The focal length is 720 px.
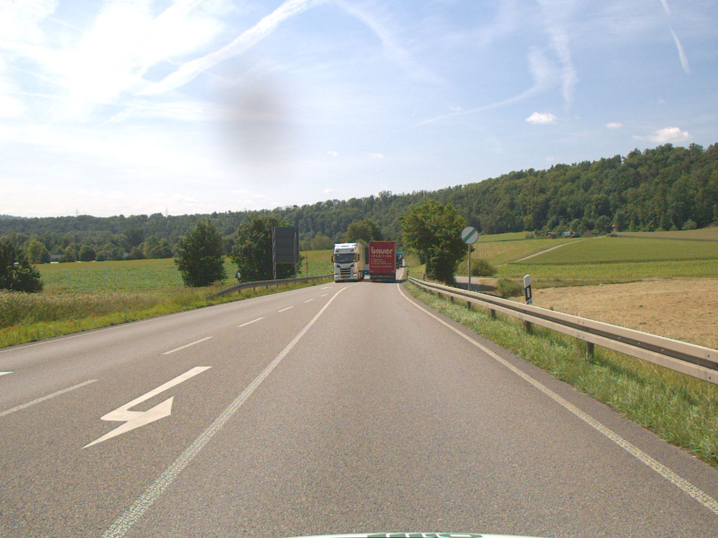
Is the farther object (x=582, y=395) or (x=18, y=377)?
(x=18, y=377)

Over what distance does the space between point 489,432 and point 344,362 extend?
495cm

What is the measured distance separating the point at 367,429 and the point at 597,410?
8.51 feet

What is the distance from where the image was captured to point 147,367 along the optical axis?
11196mm

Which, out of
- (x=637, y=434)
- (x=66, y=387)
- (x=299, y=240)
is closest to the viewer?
(x=637, y=434)

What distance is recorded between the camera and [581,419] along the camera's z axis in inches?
280

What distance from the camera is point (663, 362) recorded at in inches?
301

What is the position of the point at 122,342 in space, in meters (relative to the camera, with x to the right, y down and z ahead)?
(-4.99, 1.48, 15.49)

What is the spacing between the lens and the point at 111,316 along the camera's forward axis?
23903mm

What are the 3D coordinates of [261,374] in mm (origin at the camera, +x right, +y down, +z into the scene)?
(-1370, 1413, 10248)

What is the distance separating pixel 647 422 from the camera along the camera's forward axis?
6963 mm

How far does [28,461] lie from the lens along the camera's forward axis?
5817mm

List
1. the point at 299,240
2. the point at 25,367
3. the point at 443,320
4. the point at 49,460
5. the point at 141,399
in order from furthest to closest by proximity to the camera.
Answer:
the point at 299,240, the point at 443,320, the point at 25,367, the point at 141,399, the point at 49,460

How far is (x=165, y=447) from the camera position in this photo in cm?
618

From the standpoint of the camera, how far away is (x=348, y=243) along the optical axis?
261 feet

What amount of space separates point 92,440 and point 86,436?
0.12 metres

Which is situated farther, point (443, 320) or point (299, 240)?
point (299, 240)

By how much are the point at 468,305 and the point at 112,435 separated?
55.4 feet

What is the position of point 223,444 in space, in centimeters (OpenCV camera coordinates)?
(-118, 146, 635)

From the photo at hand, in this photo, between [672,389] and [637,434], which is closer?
[637,434]

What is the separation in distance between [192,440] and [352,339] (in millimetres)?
8865

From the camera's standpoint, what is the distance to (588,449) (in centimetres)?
602

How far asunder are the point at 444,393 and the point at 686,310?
5489 cm
